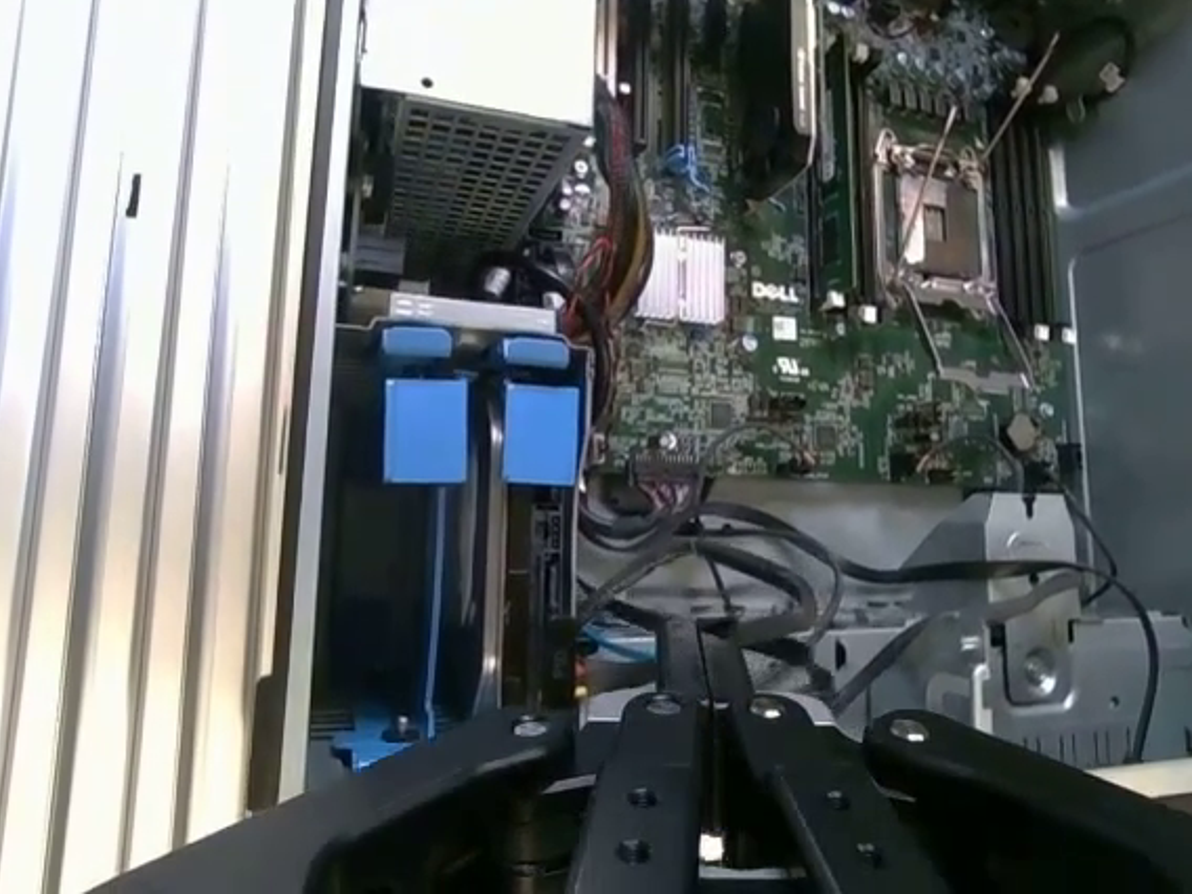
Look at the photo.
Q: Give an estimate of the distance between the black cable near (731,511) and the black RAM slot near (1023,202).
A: Approx. 0.259 m
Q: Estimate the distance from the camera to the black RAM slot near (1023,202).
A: Approx. 0.476 m
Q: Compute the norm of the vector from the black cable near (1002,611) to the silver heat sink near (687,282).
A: Approx. 0.191 m
